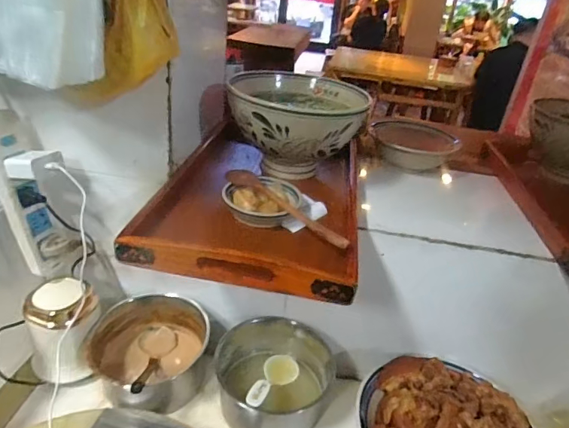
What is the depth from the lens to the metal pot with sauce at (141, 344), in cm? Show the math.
Opposite edges: (84, 348), (206, 348)
Actual size across the view ≈ 19.5 cm
Apparent size = 206 - 84 = 122 px
Focal length ≈ 430 px
Distance from the camera = focal length · actual size / apparent size = 430 · 19.5 / 122 = 68.7 cm
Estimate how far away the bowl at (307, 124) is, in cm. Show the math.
Opposite edges: (228, 107), (372, 107)
Actual size across the view ≈ 22.9 cm
Apparent size = 372 - 228 = 144 px
Distance from the camera = focal length · actual size / apparent size = 430 · 22.9 / 144 = 68.4 cm
